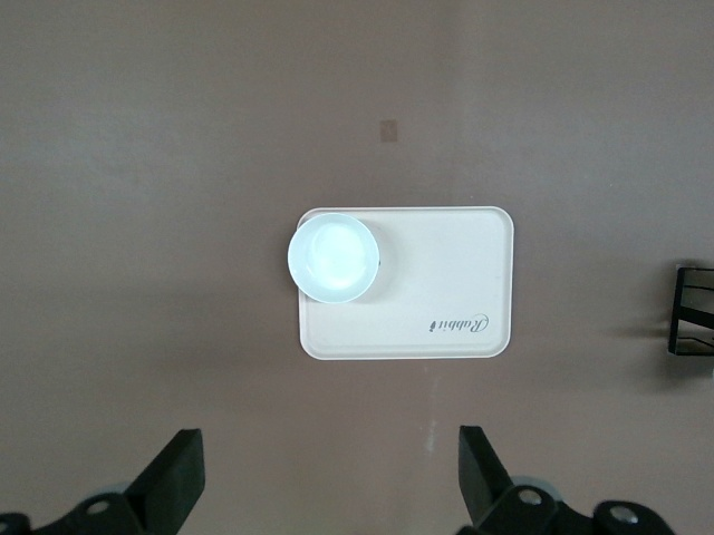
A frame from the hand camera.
<question>Pixel 359,439 — depth? (Unit: m)</question>
<answer>0.657 meters</answer>
<question>the depth at pixel 533,347? (Unit: m)</question>
<answer>0.640 meters</answer>
<question>How far back from the lens is pixel 417,26? (Unit: m)</question>
<answer>0.579 meters</answer>
<question>So how far away from us is pixel 539,49 in this picture? (Unit: m)</question>
<answer>0.584 meters</answer>
<question>Tell me how far into the scene pixel 318,104 sits, measured from the camera. (Unit: m)</question>
<answer>0.592 meters</answer>
